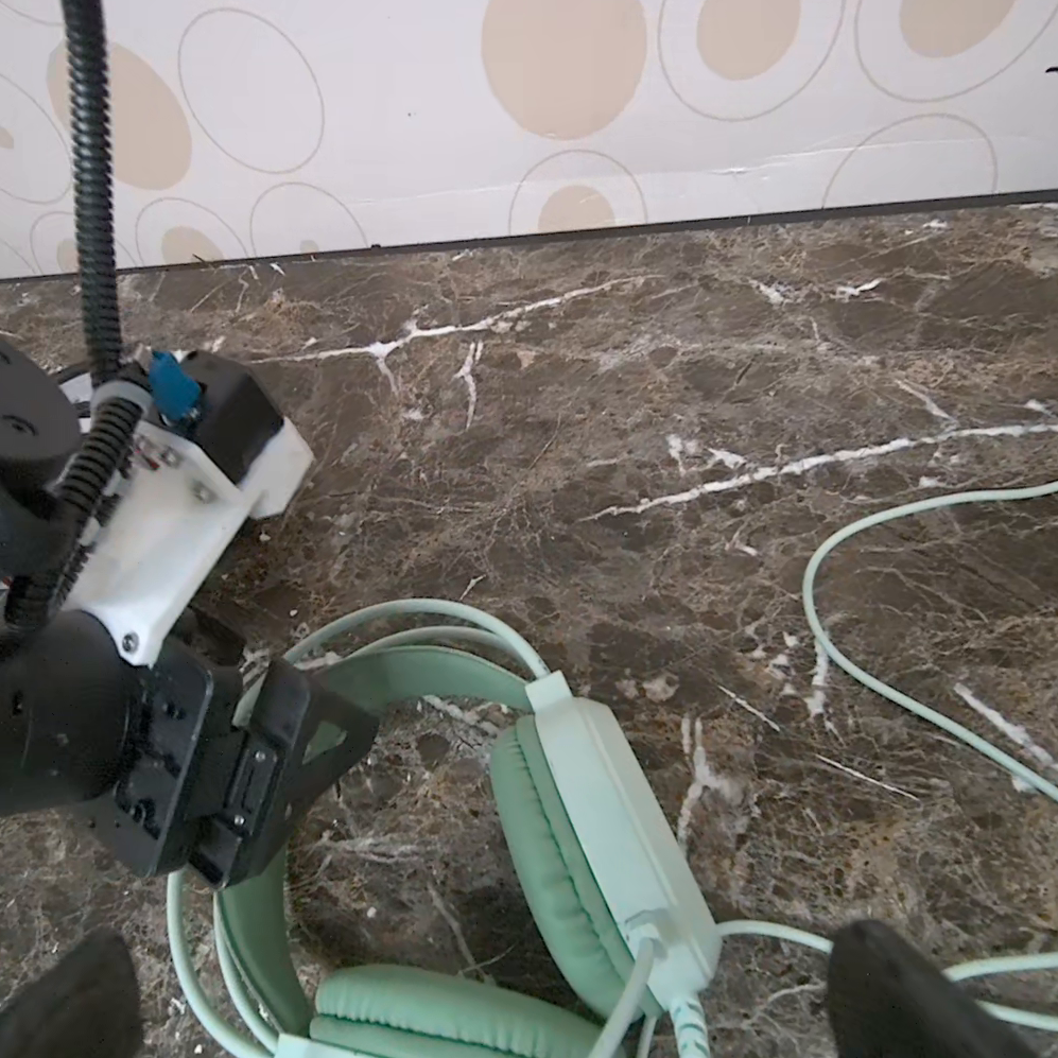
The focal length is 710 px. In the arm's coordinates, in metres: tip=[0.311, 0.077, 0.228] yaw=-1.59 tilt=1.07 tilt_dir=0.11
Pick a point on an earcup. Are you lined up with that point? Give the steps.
Earcup: pixel (450, 1025)
Where the gripper would land, going straight down: (583, 1017)
Gap right in the image ≈ -0.037 m
Gap up in the image ≈ -0.002 m
Image right, in the arm's axes = (cos(yaw), sin(yaw)) = (cos(-1.59), sin(-1.59)) = (-0.019, -1.000)
Image up, in the arm's axes = (-sin(yaw), cos(yaw)) = (1.000, -0.019)
Move = gap right × image right + gap up × image up = -0.037 × (-0.019, -1.000) + (-0.002) × (1.000, -0.019) = (-0.001, 0.037) m
Goal = tip + move = (0.311, 0.077) + (-0.001, 0.037) = (0.310, 0.114) m
Distance to move = √((-0.001)² + 0.037²) = 0.037 m
Lined up (within 0.02 m)? 0.037 ≥ 0.02, so no
